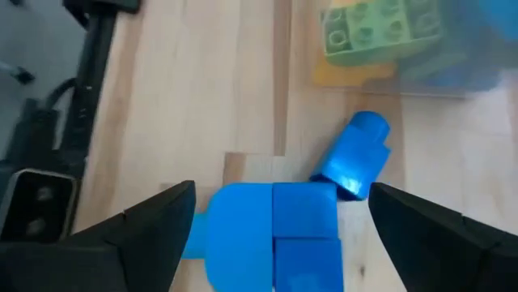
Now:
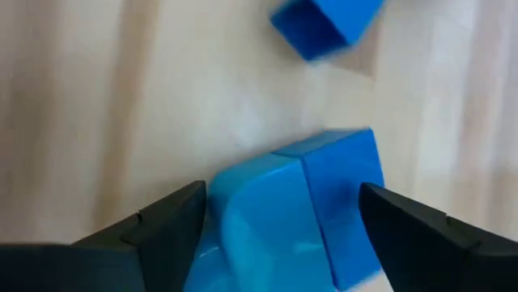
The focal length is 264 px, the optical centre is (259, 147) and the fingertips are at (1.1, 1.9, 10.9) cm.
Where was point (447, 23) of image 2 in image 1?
[480, 136]
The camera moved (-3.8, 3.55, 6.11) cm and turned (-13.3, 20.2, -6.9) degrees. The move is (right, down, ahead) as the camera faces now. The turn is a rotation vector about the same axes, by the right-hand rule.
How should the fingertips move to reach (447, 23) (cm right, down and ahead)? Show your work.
Same point in image 1: (480, 136)
Lens distortion: small
Corrected for the turn = (480, 136) rotated by (13.3, -20.2, 6.9) degrees = (360, 98)
Parallax in x = 360 − 447 = -87 px
Pixels from centre = 360 − 259 = 101 px
Depth = (focal length × move right − pixels from centre × move ahead) ÷ parallax = (264 × (-3.8) − 101 × 6.11) ÷ (-87) = (-1003.2 − 617.11) ÷ (-87) = -1620.31 ÷ (-87) = 18.6 cm
Right of the camera ≈ 13.4 cm
Down from the camera ≈ -8.8 cm
From the fingertips = (right, down, depth) − fingertips = (13.4, -8.8, 18.6) − (1.1, 1.9, 10.9) = (12.3, -10.7, 7.7) cm
Between the fingers? no
